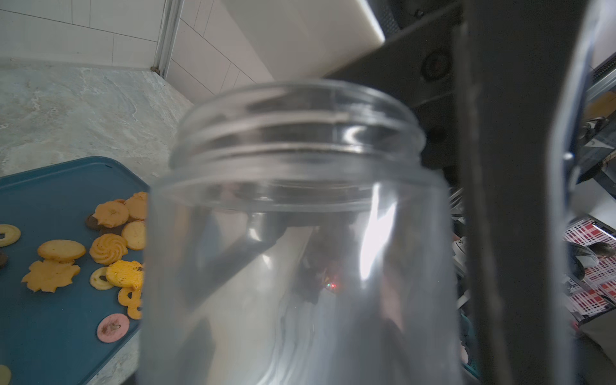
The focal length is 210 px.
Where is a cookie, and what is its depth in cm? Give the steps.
Location: (106, 247)
Opposite edges: (101, 235), (115, 261)
Span in pixels = sqrt((115 - 101)^2 + (261 - 235)^2) = 30 px
Actual span: about 3.9 cm
Depth = focal length * actual span / span in pixels = 210 * 3.9 / 30 = 27.3 cm
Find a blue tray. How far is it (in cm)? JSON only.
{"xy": [50, 326], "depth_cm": 23.4}
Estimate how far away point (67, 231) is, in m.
0.296
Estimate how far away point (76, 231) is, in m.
0.302
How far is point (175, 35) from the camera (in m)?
0.693
